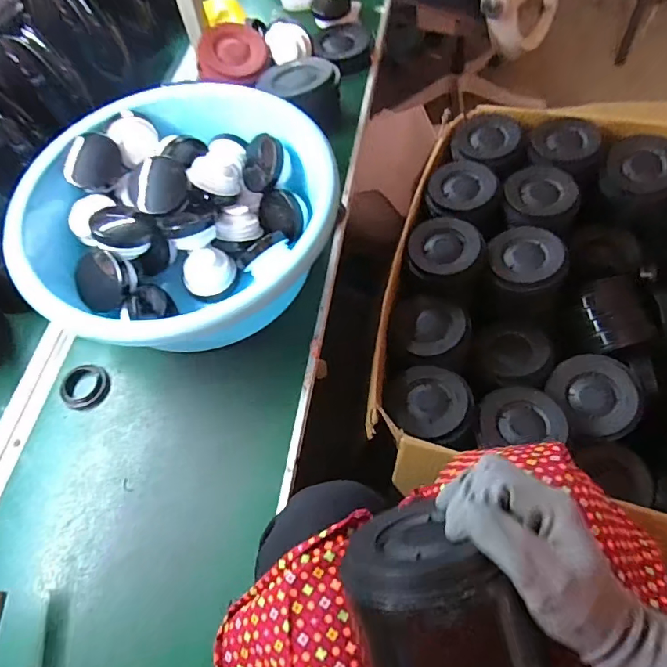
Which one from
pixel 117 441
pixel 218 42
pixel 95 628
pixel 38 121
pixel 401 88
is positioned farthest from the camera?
pixel 401 88

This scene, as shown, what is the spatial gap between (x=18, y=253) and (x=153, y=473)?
294 millimetres

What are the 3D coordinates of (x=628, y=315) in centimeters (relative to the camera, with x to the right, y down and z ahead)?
(47.6, -2.8, 74.5)

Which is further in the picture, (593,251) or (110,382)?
(593,251)

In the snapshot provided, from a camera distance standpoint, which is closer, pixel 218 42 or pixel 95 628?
pixel 95 628

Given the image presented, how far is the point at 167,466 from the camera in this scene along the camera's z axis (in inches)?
21.22

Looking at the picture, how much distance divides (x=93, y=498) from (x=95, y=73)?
2.283 ft

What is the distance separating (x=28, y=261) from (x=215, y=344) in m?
0.231

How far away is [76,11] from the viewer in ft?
2.394

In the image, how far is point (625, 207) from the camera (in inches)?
30.56

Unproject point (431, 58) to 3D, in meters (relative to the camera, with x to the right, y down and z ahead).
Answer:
(0.440, -1.233, 2.069)

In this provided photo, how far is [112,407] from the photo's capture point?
1.872ft

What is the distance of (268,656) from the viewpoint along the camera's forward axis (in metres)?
0.367

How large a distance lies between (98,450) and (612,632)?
52.5 centimetres

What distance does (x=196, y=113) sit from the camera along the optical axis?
66.2 cm

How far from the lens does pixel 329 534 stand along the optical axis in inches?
15.24

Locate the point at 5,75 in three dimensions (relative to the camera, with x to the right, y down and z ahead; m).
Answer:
(-0.469, -0.369, 0.661)

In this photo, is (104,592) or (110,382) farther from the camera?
(110,382)

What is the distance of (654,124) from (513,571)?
92.8 centimetres

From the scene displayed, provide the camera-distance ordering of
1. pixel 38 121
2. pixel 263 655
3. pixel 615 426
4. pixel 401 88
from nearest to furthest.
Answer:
1. pixel 263 655
2. pixel 615 426
3. pixel 38 121
4. pixel 401 88

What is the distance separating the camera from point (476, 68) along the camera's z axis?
1.736 meters

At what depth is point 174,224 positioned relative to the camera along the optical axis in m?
0.604

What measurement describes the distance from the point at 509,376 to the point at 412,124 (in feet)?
2.421
